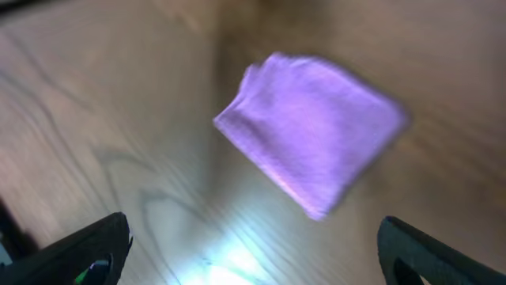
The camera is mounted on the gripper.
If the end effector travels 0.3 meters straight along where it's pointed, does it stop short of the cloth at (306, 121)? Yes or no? no
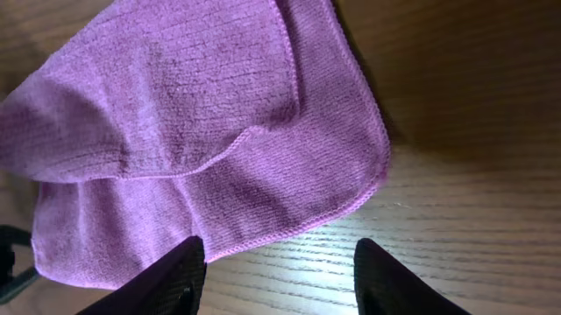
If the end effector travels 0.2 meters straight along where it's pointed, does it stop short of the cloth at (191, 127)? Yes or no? no
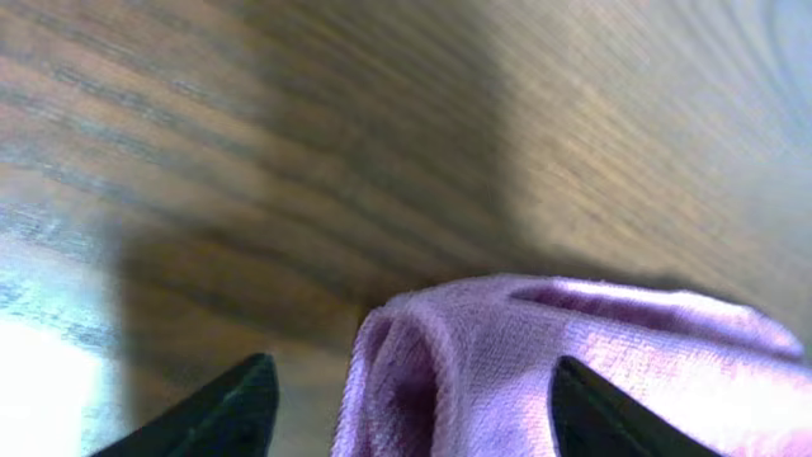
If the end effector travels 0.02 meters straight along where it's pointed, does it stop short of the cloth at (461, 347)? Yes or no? no
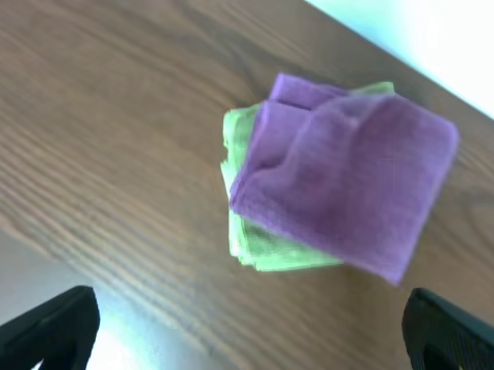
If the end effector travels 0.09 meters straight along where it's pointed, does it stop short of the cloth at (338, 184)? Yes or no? yes
